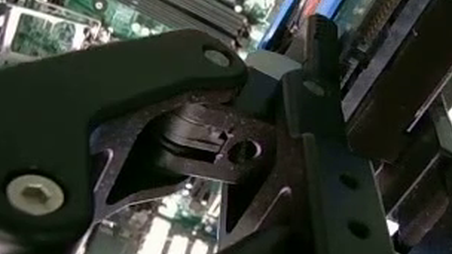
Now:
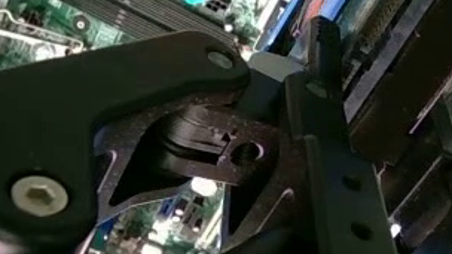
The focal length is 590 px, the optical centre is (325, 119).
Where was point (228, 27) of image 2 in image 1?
[238, 8]
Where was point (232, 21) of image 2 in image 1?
[242, 2]
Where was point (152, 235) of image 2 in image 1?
[162, 209]
